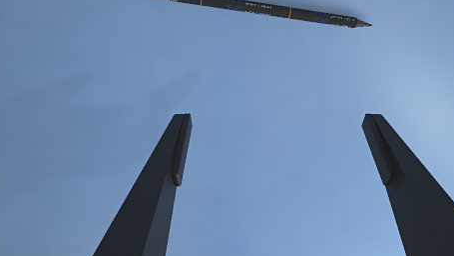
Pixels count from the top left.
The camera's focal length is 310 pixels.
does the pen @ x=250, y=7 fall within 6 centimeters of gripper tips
No
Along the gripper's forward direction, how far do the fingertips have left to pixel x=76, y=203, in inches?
3.7 inches
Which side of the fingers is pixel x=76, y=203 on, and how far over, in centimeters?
Left 19.3 centimeters
